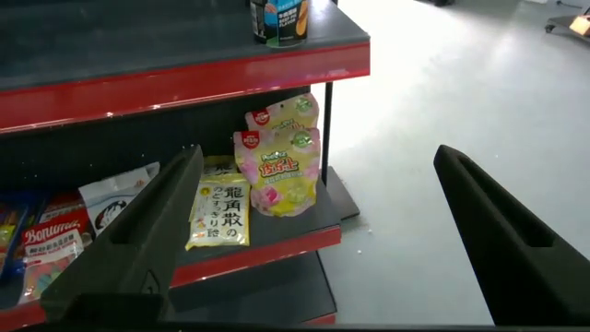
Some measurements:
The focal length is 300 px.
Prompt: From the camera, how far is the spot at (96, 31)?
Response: 40.4 cm

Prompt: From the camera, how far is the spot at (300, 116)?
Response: 65.0 cm

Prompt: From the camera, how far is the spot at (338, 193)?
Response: 139.9 cm

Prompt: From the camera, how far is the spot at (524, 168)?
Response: 161.8 cm

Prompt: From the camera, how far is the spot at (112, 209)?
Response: 64.3 cm

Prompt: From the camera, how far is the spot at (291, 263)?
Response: 104.7 cm

